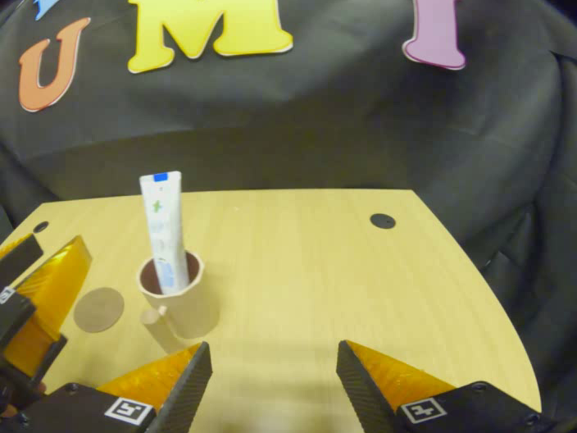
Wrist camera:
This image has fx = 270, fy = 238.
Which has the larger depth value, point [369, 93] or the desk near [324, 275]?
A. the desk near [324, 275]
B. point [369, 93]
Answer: B
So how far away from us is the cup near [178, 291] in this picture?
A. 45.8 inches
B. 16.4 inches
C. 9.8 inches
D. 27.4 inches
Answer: C
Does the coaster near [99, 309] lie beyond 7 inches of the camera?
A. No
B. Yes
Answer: B
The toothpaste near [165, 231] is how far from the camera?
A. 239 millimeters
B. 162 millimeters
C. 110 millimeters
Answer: A
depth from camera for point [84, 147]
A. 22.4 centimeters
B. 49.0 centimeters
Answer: B
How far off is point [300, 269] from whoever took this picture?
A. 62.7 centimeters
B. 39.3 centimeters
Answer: B
